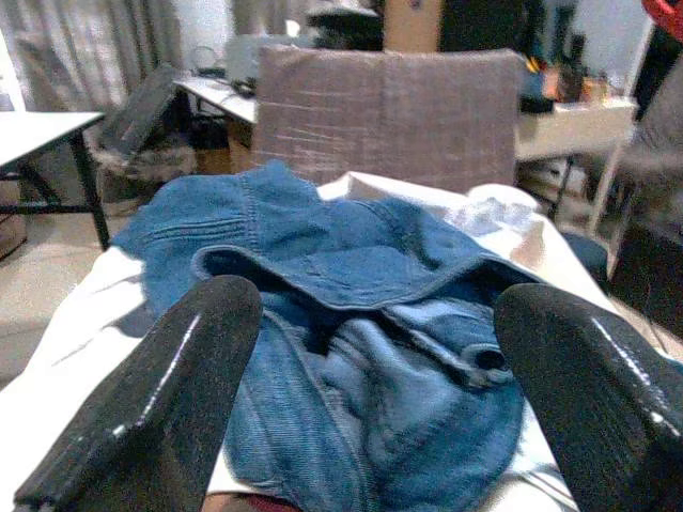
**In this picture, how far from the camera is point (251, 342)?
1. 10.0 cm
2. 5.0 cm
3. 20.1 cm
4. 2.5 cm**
1. 10.0 cm

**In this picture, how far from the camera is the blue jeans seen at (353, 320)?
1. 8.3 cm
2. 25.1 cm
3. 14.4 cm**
2. 25.1 cm

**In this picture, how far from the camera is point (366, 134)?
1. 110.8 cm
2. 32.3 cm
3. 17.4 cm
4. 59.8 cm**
4. 59.8 cm

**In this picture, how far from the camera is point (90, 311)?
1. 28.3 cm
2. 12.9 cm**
1. 28.3 cm

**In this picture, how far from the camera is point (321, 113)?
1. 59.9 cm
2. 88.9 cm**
1. 59.9 cm

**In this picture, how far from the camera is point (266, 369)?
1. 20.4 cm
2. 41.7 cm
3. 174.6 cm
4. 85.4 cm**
1. 20.4 cm

